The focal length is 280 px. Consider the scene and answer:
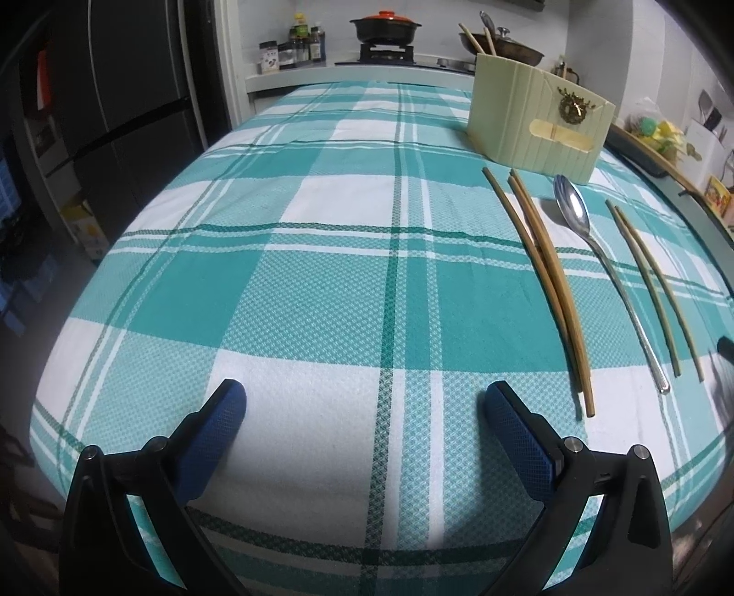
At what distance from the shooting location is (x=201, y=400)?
106 millimetres

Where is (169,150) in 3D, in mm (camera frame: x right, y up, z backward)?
(-649, 514, -678)

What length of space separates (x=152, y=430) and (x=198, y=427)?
2.09 inches

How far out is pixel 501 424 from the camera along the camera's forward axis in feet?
0.296

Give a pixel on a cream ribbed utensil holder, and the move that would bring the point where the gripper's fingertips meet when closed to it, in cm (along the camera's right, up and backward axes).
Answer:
(536, 123), offset (18.2, 22.4, -8.1)

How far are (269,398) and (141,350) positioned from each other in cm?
8.6

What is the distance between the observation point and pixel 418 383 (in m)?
0.114

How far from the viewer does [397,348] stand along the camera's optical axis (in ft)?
0.410

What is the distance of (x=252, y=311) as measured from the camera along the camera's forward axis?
138 mm

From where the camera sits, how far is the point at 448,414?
0.105 meters

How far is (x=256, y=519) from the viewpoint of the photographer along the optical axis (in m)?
0.076

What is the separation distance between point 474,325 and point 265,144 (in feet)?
1.036

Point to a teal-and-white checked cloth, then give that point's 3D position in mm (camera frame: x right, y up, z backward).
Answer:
(320, 284), at (-23, 10, -149)

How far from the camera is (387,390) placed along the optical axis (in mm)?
112

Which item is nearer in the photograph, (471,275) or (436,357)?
(436,357)

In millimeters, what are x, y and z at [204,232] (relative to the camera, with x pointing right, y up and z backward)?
(-119, 54, -184)

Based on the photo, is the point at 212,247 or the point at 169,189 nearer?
the point at 212,247

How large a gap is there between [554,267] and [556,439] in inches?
4.94

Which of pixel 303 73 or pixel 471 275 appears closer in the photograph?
pixel 471 275
